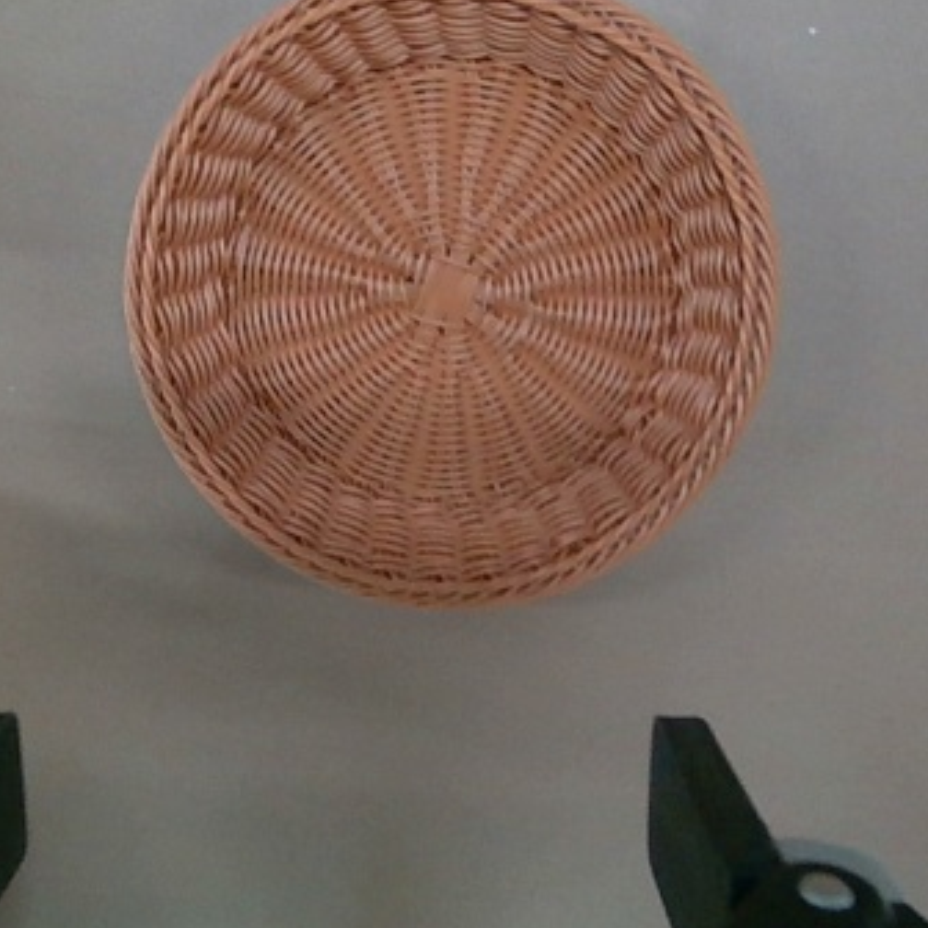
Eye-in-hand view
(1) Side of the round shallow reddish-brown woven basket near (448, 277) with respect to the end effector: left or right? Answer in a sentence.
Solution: To center on the round shallow reddish-brown woven basket near (448, 277), the arm must translate right.
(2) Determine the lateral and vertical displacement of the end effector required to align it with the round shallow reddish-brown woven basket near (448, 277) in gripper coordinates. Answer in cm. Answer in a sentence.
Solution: The gripper should go 2.6 cm to the right and 4.7 cm up.
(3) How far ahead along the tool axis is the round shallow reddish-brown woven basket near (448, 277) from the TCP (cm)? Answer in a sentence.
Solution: The axial distance from the jaws to the round shallow reddish-brown woven basket near (448, 277) is 36.2 cm.
